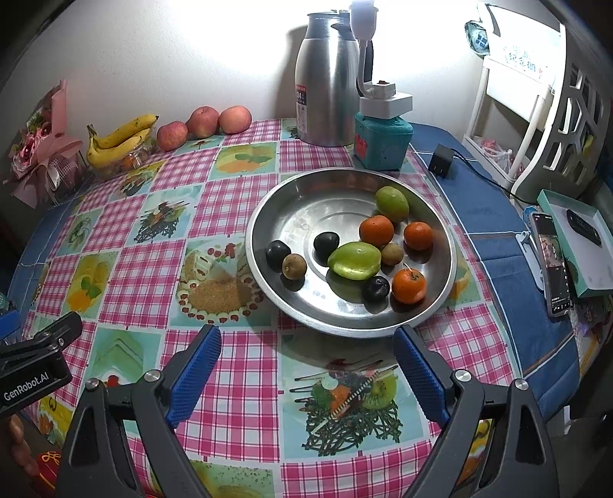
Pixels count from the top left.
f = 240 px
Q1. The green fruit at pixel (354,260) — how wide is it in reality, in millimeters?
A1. 52 millimeters wide.

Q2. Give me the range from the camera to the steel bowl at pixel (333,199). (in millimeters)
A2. 310 millimeters or so.

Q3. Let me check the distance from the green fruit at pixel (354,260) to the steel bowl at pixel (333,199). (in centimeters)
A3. My estimate is 12.1 centimeters.

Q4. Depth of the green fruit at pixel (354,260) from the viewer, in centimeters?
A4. Around 22.3 centimeters.

